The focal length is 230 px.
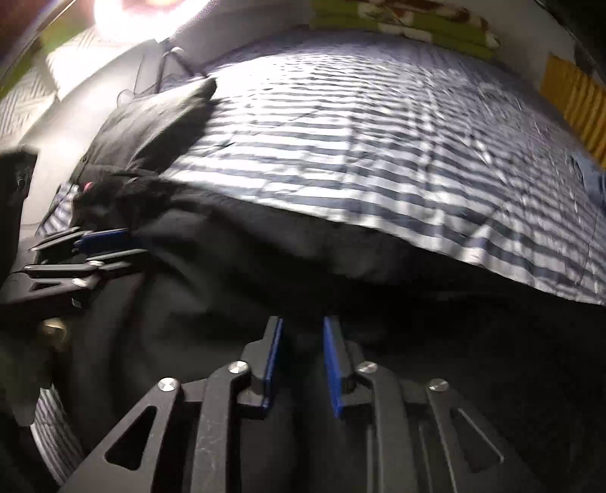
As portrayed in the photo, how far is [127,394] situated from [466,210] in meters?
0.28

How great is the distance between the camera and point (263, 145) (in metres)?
0.21

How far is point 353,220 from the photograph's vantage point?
149 mm

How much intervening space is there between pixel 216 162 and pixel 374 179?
15.1 cm

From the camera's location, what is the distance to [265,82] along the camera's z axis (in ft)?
1.00

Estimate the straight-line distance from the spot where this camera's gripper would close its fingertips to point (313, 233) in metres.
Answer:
0.06

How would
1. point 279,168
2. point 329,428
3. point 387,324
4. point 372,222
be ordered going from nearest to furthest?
point 329,428, point 387,324, point 372,222, point 279,168

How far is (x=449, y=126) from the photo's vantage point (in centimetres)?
19.3

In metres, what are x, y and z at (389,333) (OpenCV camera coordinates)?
(0.046, 0.038, 0.118)

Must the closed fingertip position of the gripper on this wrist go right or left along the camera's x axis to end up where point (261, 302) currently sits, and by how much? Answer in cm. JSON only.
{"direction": "left", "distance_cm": 2.6}

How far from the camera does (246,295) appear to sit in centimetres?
13.7

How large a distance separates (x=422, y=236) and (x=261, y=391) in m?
0.13

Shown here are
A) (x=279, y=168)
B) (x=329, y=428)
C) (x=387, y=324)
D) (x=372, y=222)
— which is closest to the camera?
(x=329, y=428)

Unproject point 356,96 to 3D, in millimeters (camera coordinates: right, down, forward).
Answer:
(65, -209, 238)

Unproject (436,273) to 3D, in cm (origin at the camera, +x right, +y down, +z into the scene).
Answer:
(7.8, 0.6, 12.5)

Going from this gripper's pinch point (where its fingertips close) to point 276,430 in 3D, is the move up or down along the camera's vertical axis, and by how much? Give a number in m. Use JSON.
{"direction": "down", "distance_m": 0.050}

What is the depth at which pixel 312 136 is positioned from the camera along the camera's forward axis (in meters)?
0.20

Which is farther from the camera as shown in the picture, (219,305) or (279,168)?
(279,168)

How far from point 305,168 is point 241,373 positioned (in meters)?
0.16

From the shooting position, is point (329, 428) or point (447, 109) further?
point (447, 109)

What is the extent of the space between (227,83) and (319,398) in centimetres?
51.3

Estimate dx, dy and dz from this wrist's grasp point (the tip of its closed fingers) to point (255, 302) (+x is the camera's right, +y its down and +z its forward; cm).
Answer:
(-3.0, -1.3, 0.6)

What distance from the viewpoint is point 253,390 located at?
7.2 centimetres

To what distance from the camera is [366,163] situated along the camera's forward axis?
17.4 cm

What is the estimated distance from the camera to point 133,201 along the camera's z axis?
17.3cm

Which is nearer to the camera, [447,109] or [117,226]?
[117,226]

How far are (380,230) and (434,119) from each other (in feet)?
0.60
